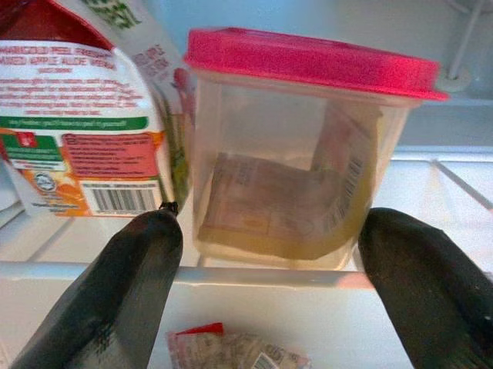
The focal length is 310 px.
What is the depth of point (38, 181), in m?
0.12
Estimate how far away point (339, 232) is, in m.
0.10
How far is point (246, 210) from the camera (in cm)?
10.6
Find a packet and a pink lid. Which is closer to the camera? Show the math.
Packet: pixel (91, 130), depth: about 11.0 cm
Pink lid: pixel (267, 55), depth: about 7.0 cm
Comparison: 7.0 < 11.0
Answer: pink lid
